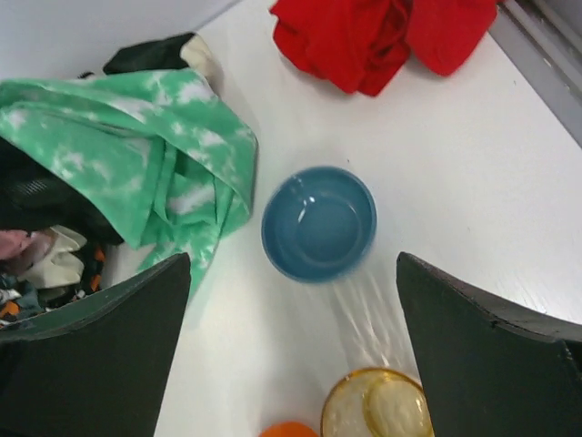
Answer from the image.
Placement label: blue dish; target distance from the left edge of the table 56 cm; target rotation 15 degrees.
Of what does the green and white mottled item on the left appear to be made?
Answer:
It appears to be made of soft fabric.
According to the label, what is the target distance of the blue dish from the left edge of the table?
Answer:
56 cm
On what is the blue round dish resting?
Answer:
The blue round dish is resting on a white surface.
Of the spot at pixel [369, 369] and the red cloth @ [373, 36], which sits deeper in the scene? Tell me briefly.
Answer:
The farther one is the red cloth @ [373, 36].
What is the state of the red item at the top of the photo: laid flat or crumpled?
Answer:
Crumpled
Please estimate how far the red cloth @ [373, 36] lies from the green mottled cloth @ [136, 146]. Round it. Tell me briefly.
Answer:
It's about 28 cm.
